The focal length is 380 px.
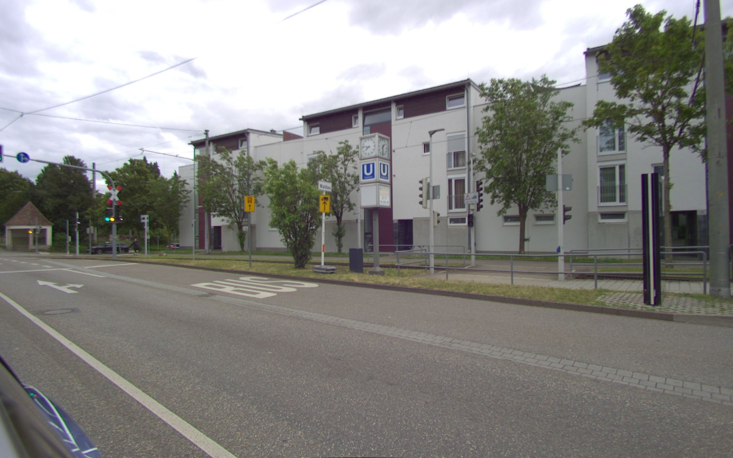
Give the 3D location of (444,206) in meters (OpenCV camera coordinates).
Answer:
(5.53, -1.38, 25.18)

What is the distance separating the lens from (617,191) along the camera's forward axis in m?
20.2

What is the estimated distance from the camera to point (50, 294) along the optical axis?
10290 mm

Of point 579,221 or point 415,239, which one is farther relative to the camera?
point 415,239

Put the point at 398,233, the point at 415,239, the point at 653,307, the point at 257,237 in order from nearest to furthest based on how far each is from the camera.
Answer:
the point at 653,307 < the point at 398,233 < the point at 415,239 < the point at 257,237

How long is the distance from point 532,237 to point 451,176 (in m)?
6.17

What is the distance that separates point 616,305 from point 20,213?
63.1 metres

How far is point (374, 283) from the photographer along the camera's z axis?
34.5 feet

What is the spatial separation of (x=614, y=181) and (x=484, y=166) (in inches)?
269

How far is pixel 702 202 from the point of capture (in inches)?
712

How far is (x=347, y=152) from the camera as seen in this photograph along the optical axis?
26.9 metres

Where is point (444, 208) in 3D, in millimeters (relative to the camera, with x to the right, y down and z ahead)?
(5552, -1229, 25188)

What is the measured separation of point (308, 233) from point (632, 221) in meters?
17.0

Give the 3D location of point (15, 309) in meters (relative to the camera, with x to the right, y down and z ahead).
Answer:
(-7.37, 1.69, 8.13)

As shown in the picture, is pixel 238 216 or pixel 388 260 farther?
pixel 238 216

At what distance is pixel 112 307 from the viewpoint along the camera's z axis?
28.0ft

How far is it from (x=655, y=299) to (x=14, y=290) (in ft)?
53.5

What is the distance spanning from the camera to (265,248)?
114ft

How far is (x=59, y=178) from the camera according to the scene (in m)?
49.3

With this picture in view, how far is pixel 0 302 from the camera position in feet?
29.5

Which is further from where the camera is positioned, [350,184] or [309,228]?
[350,184]

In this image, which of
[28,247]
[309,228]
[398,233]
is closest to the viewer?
[309,228]

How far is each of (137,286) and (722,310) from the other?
14261 mm
